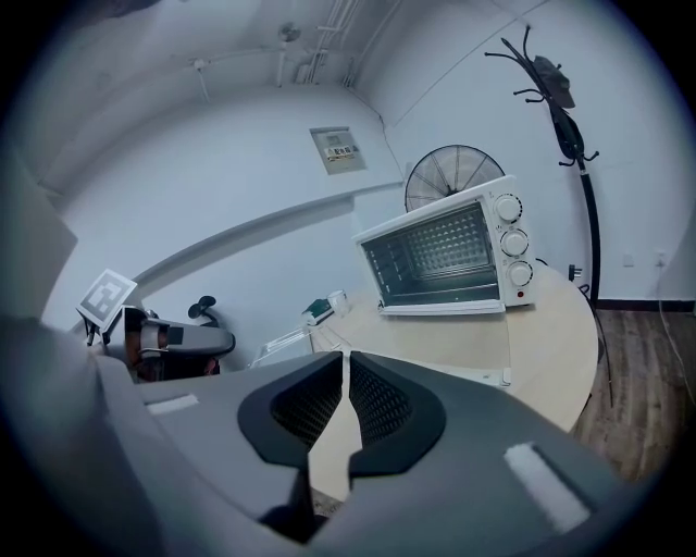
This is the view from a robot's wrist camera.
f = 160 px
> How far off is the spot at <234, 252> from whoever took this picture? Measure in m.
About 1.164 m
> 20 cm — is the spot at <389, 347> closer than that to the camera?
No
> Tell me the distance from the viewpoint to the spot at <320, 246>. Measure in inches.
About 56.3 in
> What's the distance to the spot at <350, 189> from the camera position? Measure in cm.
About 138.0 cm
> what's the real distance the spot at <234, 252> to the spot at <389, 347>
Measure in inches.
About 53.2 in
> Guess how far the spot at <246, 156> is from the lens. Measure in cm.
About 104.8 cm
